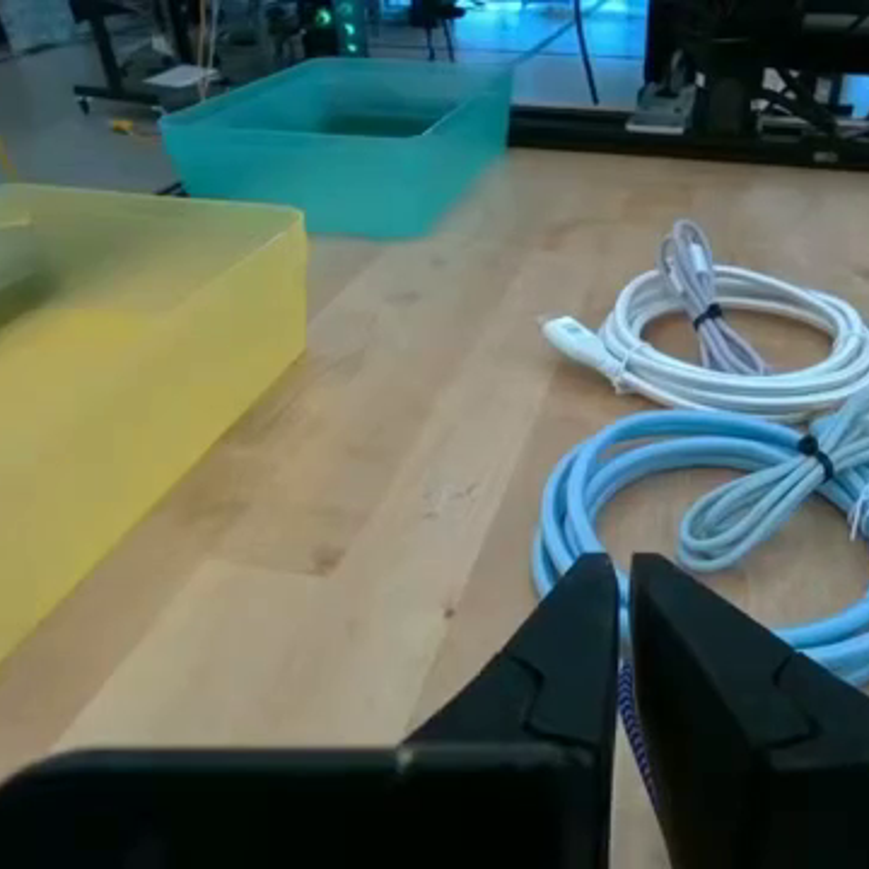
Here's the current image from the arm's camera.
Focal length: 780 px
Q: How much do the fingers need to go left or right to get in line with the yellow bin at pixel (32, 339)?
A: 267mm to the left
Q: tcp to the yellow bin along the approach axis, how far
A: 284mm
